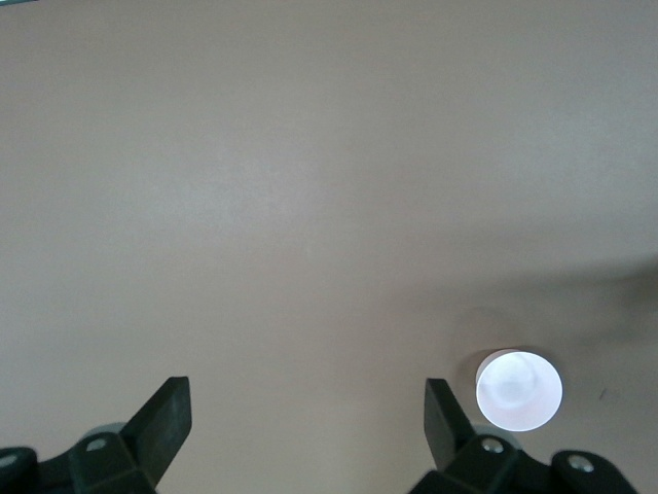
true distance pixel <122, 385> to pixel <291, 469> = 12.4 in
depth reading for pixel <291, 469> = 25.8 in
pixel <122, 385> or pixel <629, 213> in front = Pixel <629, 213>
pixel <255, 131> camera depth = 23.6 in
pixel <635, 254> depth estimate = 22.6 in
